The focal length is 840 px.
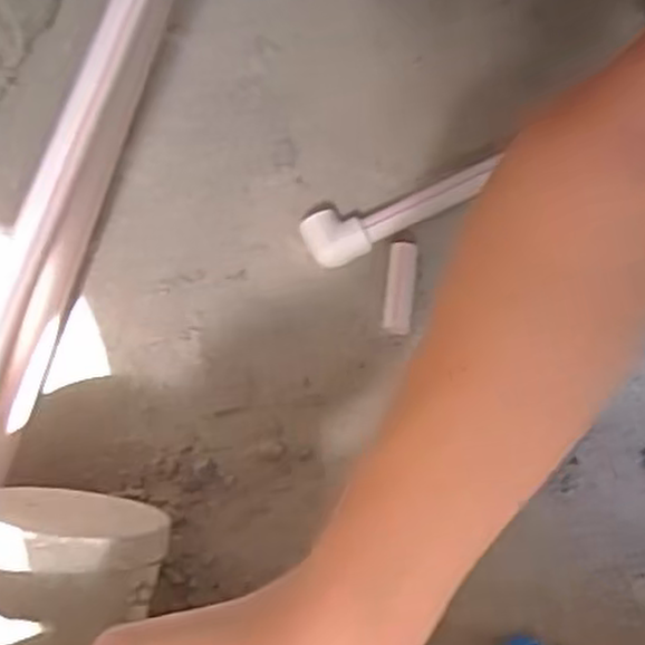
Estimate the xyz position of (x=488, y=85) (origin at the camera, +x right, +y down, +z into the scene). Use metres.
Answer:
(0.139, -0.198, 0.683)

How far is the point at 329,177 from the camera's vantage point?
2.127ft

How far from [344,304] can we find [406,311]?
1.85 inches

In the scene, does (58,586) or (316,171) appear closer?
(58,586)

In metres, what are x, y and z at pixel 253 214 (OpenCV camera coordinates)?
(-0.052, -0.083, 0.645)

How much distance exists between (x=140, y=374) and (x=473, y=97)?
1.130ft

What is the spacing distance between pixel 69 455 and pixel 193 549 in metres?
0.11

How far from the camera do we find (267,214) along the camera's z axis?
0.65 metres

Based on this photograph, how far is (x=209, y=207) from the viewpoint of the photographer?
2.113ft

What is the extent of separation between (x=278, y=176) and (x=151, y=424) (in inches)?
8.19

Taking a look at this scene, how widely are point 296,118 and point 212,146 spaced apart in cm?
6.9

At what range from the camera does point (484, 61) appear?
2.252 feet

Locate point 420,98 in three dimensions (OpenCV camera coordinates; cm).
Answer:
(8.1, -18.5, 67.9)

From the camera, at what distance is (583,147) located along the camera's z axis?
307 mm

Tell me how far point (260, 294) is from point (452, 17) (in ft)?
0.94

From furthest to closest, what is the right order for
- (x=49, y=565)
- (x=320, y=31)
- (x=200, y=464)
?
(x=320, y=31)
(x=200, y=464)
(x=49, y=565)

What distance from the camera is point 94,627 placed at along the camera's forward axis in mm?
441

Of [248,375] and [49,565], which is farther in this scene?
[248,375]

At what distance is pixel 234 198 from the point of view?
647 millimetres

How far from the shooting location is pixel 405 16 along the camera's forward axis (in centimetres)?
68.6

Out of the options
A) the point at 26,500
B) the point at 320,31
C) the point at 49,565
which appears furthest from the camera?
the point at 320,31

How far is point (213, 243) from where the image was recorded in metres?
0.64
